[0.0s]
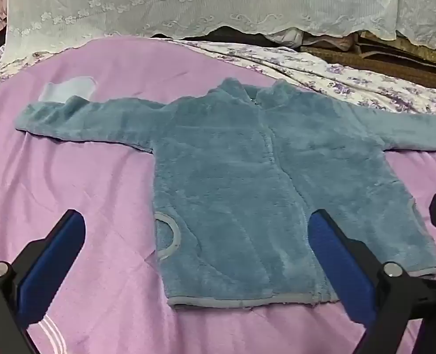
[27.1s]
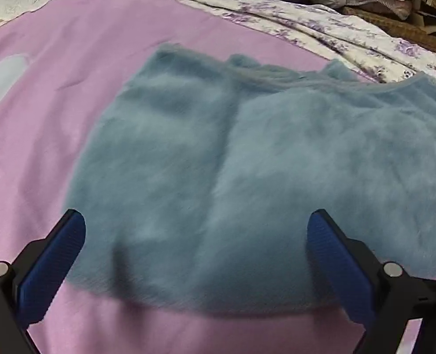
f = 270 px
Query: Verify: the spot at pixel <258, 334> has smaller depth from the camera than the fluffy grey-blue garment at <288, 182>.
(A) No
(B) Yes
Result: B
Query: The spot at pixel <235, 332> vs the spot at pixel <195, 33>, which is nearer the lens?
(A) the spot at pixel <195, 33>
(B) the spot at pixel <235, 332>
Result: B
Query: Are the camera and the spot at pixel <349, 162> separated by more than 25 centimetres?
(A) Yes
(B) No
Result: B
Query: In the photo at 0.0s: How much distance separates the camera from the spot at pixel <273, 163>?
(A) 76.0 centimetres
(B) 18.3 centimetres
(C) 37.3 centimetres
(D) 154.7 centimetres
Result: C
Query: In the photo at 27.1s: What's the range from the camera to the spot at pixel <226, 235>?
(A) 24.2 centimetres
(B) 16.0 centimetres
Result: B
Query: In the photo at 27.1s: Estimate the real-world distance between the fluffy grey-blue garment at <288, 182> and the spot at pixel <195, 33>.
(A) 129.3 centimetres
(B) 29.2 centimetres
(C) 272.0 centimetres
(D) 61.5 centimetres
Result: B
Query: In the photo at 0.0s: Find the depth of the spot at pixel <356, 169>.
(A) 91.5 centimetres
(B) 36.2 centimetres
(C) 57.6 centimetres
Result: B
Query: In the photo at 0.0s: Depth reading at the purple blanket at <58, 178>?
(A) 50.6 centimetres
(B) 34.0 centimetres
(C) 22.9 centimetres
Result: B
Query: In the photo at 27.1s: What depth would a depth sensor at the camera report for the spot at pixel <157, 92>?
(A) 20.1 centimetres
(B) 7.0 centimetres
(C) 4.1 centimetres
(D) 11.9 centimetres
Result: A
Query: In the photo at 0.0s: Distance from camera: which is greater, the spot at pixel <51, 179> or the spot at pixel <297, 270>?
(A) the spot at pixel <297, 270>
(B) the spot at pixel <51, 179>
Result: B
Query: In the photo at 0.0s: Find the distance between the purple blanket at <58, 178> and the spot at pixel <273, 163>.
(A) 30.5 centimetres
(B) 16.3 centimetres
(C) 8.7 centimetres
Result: A
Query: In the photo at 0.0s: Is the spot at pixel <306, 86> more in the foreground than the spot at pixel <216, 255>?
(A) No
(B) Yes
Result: A
